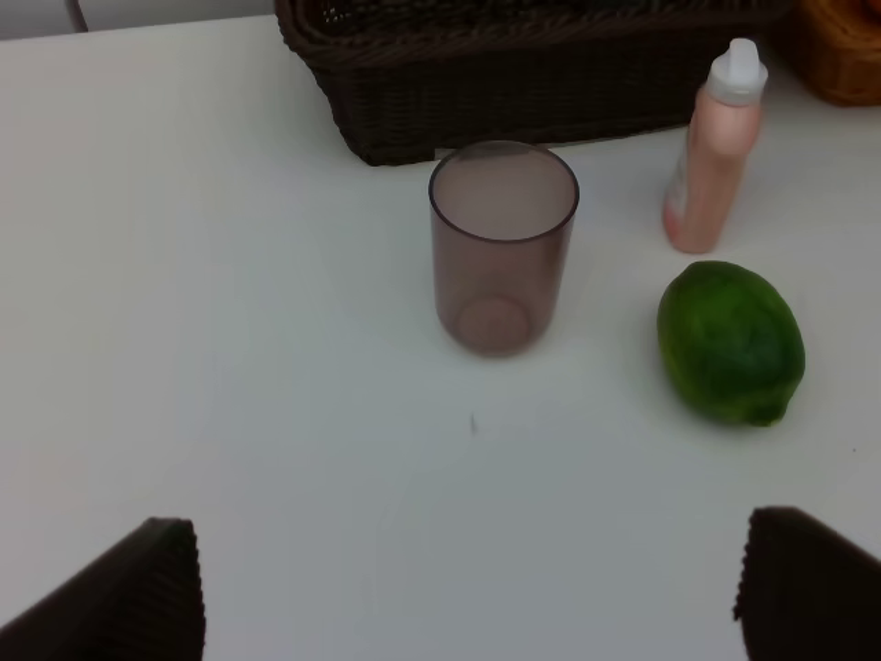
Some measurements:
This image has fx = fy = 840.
(1) camera to the dark basket distance pls
In m, please. Format: JSON
Solution: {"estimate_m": 0.525}
(2) Looking at the picture, what's the actual width of the pink bottle? In m, please. Format: JSON
Solution: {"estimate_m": 0.033}
(3) checking depth order, the pink bottle or the cup nearer the camera? Format: JSON
Solution: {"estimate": "cup"}
(4) Hey, how wide's the cup? In m, please. Format: JSON
Solution: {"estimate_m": 0.067}
(5) Judging from the image, how far is the cup @ column 501, row 247 from the pink bottle @ column 717, row 153? In m, please. Format: JSON
Solution: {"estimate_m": 0.144}
(6) The pink bottle, length end to end? In m, please. Format: JSON
Solution: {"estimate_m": 0.129}
